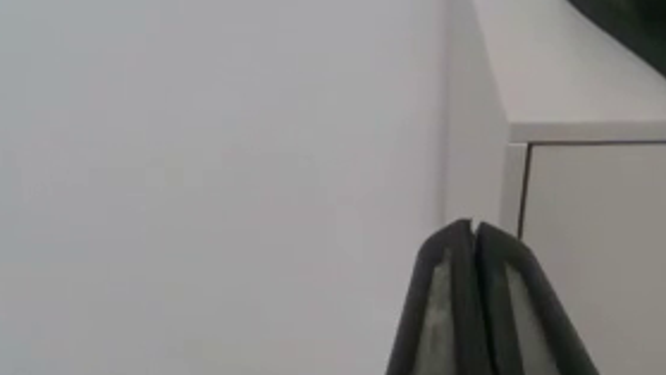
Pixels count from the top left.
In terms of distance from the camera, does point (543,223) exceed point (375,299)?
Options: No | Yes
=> No
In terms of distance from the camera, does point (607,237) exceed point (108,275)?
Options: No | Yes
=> No
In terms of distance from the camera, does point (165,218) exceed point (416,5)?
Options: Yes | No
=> Yes
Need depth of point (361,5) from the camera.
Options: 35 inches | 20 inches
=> 20 inches
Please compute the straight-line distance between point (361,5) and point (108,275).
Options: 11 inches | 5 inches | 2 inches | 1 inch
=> 11 inches
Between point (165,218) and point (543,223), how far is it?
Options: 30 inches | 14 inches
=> 14 inches
